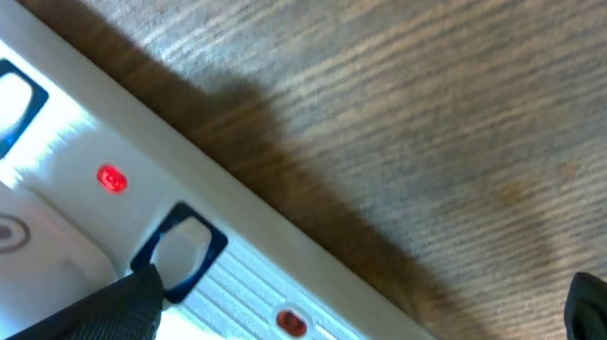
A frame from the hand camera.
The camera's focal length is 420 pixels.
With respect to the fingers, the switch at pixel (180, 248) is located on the left.
